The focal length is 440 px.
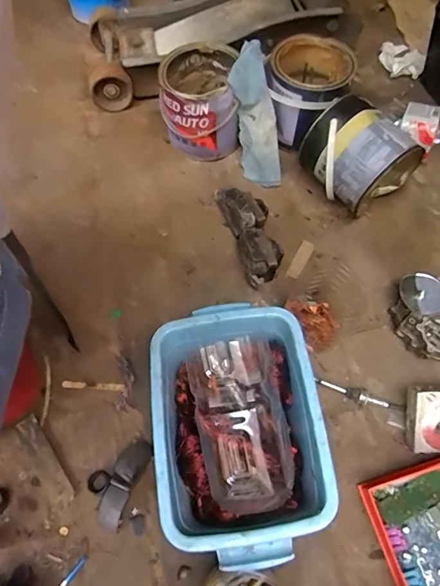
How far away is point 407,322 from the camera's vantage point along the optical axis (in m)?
0.685

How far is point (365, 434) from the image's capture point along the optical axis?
65.1cm

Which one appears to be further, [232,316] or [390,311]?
[390,311]

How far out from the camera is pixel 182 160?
919 millimetres

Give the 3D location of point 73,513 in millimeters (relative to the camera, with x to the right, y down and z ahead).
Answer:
(-205, 307, 613)

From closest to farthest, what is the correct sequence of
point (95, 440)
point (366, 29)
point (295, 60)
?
point (95, 440) < point (295, 60) < point (366, 29)

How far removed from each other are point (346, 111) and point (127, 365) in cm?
56.5

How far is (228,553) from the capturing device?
48.3 centimetres

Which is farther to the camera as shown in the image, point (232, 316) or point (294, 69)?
point (294, 69)

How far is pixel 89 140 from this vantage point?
956 millimetres

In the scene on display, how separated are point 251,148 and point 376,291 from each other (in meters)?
0.365

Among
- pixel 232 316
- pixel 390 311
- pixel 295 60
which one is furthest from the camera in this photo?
pixel 295 60

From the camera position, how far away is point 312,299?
27.37 inches

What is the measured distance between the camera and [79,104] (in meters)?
1.009

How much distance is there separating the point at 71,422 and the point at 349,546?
42.7 cm

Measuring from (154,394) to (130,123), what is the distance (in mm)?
680

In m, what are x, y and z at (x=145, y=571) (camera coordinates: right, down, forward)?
(-0.099, 0.367, 0.578)

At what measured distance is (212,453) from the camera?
0.491 m

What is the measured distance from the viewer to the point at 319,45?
860 mm

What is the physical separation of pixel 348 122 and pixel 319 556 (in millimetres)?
647

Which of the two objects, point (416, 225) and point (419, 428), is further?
point (416, 225)

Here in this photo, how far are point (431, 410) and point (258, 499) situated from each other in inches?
11.46

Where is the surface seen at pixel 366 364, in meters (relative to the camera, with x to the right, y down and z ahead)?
(0.237, 0.116, 0.710)
